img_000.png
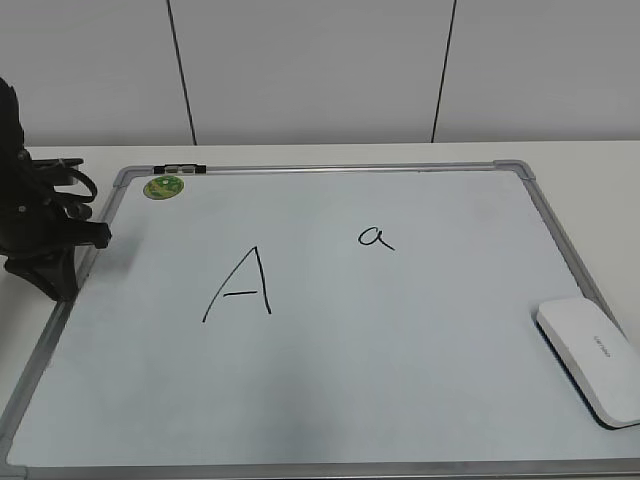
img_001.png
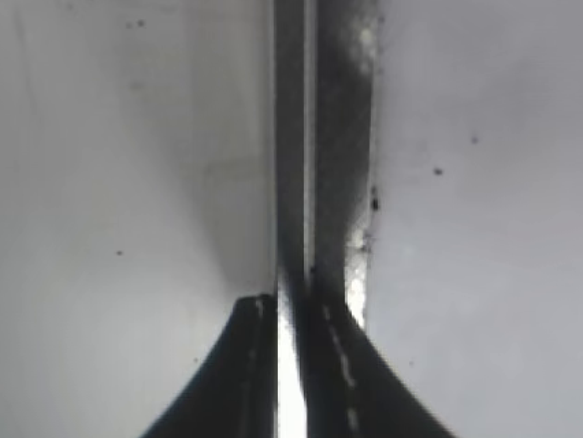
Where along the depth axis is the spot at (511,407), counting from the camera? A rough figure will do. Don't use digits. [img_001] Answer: six inches
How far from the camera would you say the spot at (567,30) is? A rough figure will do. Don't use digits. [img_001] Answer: four inches
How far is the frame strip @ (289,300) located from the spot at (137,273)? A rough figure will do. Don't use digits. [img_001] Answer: one inch
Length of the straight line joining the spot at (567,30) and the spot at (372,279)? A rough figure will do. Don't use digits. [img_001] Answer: two inches
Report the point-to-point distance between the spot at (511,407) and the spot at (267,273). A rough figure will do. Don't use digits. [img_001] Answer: two inches
